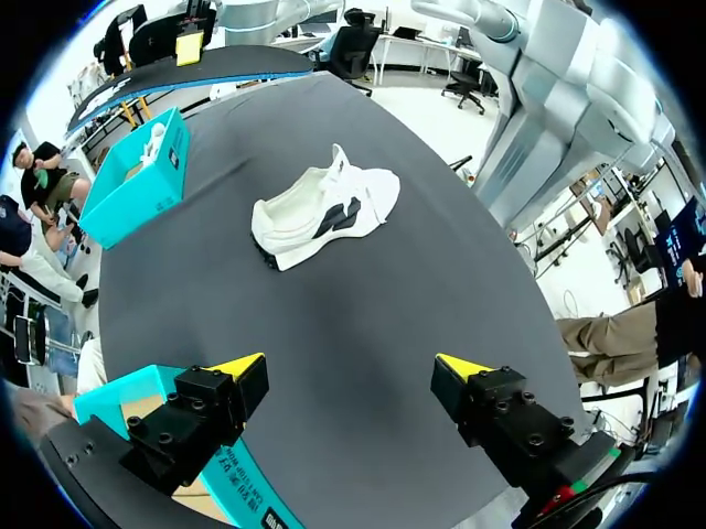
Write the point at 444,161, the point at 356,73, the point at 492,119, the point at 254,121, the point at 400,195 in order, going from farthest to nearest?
1. the point at 492,119
2. the point at 356,73
3. the point at 254,121
4. the point at 444,161
5. the point at 400,195

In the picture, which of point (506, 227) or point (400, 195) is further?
point (506, 227)

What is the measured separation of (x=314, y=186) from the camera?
1.111 ft

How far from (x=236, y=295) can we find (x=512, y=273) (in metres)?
0.544

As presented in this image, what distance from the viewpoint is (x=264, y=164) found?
1.612 ft

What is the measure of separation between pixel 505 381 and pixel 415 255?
360mm

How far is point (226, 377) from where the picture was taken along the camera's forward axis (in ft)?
0.215

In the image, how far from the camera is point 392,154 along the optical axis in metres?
0.529

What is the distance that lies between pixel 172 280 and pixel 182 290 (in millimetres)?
38

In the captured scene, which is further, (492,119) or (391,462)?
(492,119)

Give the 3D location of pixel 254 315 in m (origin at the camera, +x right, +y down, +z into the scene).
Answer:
(-0.157, 0.074, 0.349)

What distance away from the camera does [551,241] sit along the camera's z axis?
140.3 centimetres

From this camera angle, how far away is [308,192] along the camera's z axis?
1.131 ft

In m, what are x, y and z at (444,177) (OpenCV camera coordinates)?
(0.228, -0.227, 0.510)

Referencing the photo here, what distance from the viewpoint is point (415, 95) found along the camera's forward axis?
2.251 meters

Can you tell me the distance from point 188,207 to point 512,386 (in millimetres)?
601

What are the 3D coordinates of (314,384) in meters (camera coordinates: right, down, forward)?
(-0.054, 0.169, 0.314)

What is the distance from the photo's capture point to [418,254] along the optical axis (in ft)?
1.361

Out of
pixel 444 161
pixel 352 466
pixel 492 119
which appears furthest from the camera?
pixel 492 119

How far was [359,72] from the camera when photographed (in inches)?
74.53

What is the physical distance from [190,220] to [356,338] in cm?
42.7

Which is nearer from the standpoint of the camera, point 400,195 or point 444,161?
point 400,195

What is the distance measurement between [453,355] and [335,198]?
314mm
